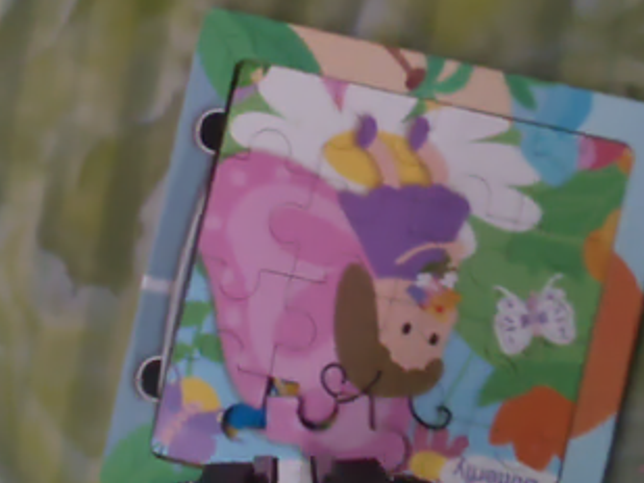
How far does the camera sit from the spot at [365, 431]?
287 millimetres
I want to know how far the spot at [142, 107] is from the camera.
285 millimetres
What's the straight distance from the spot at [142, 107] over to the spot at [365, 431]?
120 millimetres
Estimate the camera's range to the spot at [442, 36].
287 millimetres
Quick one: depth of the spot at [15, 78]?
283 millimetres
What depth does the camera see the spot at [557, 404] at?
288 millimetres
